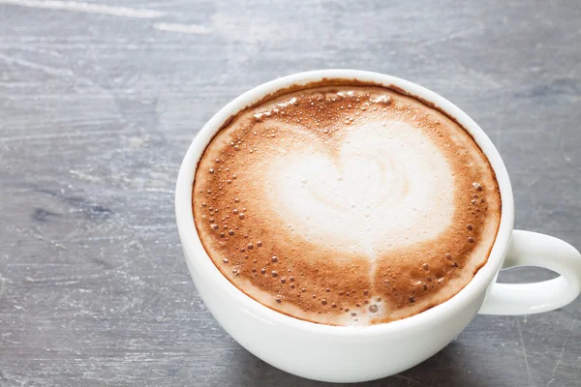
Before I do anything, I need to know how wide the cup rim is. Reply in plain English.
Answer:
To fit around the cup rim, the fingers should spread 95 millimetres.
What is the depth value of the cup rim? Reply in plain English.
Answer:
The camera's distance to the cup rim comes out to 307 millimetres.
